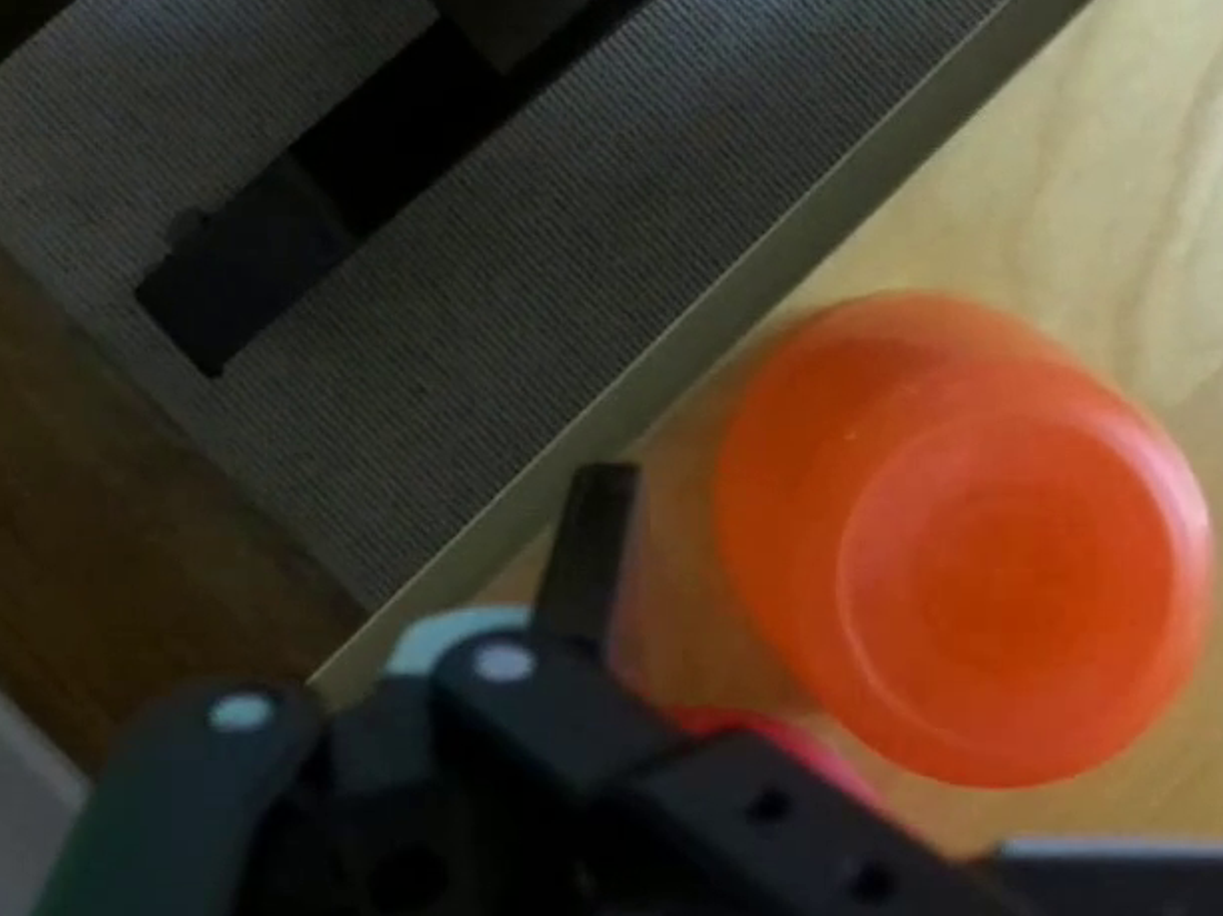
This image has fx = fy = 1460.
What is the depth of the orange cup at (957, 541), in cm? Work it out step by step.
Actual span ≈ 5.4 cm
Edges: (828, 710), (1087, 373)
Apparent span = √((1087 − 828)² + (710 − 373)²) = 425 px
Distance = focal length × actual span ÷ apparent span = 1460 × 5.4 ÷ 425 = 18.6 cm
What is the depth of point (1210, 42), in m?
0.27
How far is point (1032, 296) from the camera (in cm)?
26.9
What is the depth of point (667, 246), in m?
1.02
